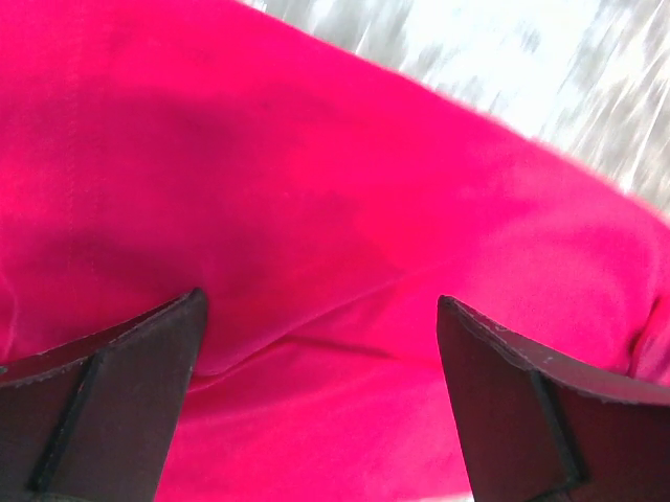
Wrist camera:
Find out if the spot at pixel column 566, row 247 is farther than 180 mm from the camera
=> yes
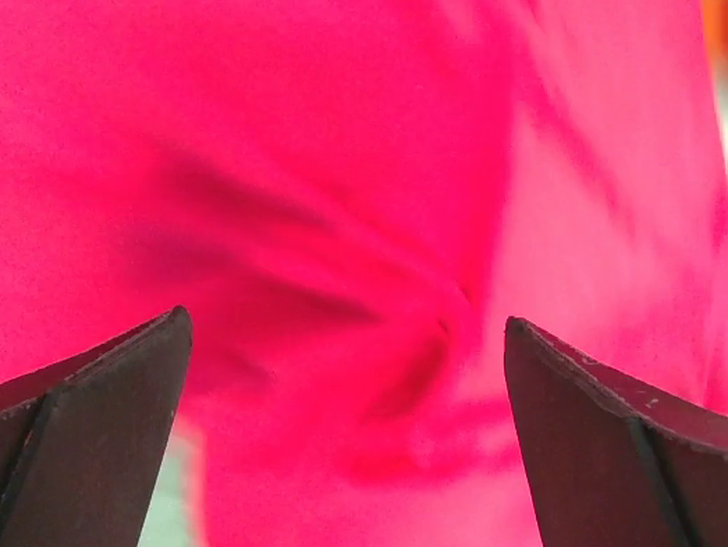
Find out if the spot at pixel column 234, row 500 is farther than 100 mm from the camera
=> yes
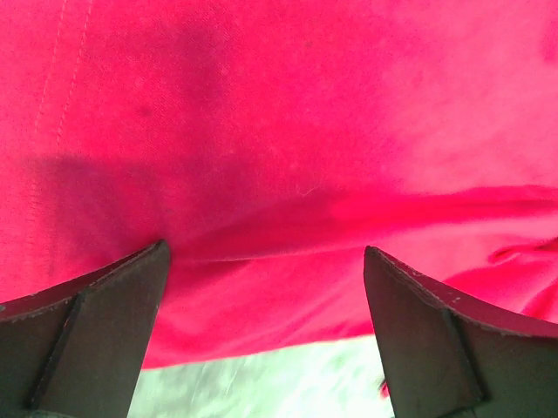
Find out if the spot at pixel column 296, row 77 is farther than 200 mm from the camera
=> no
